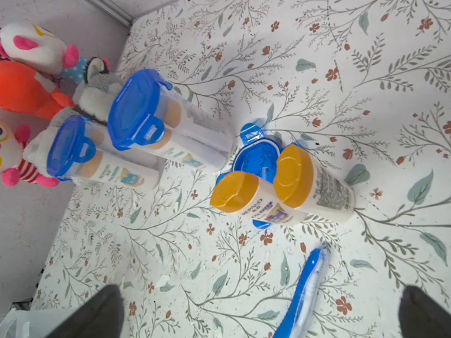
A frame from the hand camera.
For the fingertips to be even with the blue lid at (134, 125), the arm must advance 21.5 centimetres.
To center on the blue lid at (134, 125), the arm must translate left.
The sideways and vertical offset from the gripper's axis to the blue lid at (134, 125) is 13.9 centimetres left and 3.2 centimetres down.
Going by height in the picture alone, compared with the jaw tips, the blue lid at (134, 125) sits higher.
